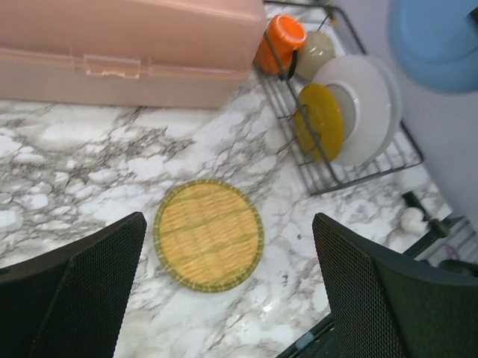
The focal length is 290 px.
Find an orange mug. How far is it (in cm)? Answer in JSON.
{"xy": [286, 33], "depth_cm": 56.7}
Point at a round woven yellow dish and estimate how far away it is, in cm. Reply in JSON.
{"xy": [208, 230], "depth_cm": 46.9}
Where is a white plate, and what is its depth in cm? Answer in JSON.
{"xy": [364, 102], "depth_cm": 46.5}
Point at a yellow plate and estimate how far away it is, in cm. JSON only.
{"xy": [321, 107], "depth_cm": 50.9}
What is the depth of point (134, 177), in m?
0.464
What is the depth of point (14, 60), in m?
0.349
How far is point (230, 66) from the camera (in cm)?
45.1
